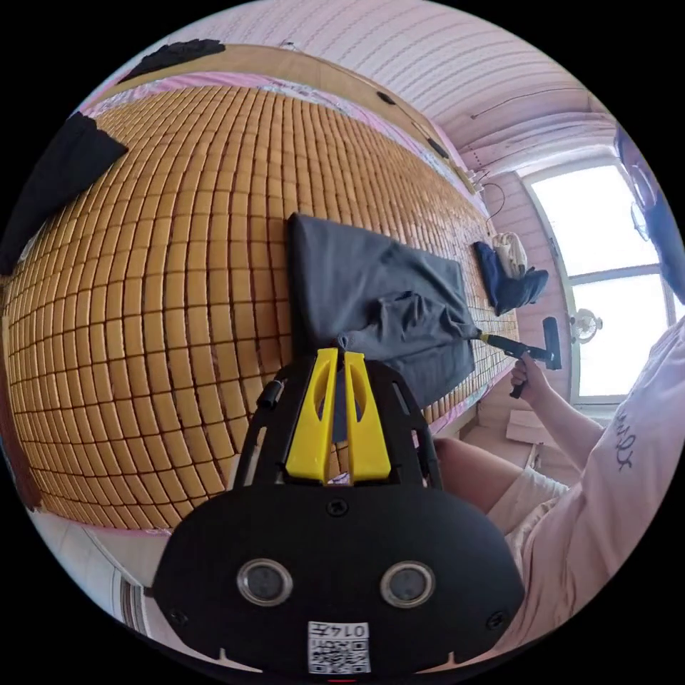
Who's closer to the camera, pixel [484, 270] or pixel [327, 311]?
Pixel [327, 311].
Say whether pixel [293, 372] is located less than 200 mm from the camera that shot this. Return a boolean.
True
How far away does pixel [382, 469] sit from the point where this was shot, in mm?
61 mm.
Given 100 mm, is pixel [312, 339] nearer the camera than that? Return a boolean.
False
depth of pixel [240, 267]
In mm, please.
214 mm.
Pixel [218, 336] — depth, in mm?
196 mm.
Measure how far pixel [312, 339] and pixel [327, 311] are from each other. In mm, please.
44 mm.
